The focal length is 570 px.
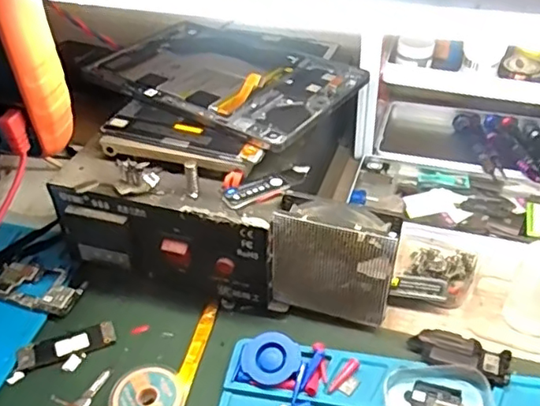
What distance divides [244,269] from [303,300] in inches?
2.01

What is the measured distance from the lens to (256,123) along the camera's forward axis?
410 mm

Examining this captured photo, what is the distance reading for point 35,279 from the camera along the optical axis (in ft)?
1.461

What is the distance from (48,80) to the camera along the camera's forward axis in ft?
1.041

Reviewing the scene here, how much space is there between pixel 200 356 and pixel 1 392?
0.427 feet

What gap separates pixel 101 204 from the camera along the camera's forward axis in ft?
1.312

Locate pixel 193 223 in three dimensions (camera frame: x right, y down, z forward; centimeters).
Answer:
(-5.1, 1.3, 38.3)

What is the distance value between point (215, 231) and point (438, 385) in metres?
0.170

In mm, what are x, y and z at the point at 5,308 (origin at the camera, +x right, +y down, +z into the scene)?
(-196, 78, 423)

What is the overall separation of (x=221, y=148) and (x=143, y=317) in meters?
0.137

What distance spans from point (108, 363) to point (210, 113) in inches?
7.48

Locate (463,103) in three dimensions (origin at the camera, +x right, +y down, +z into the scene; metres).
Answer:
(0.207, -0.106, 0.611)

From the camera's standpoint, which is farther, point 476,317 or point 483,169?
point 483,169

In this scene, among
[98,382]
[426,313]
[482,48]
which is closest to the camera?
[98,382]

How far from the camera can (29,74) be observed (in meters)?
0.304

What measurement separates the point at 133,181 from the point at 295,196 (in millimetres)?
110

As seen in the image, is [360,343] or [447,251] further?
[447,251]

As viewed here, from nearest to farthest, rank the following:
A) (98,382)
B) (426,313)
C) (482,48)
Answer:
1. (98,382)
2. (426,313)
3. (482,48)

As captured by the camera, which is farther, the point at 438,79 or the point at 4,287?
the point at 438,79

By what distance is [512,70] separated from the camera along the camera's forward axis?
481 mm

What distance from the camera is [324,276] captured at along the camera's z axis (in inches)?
15.33

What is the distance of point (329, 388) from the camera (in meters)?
0.362

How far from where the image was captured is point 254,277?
0.395m
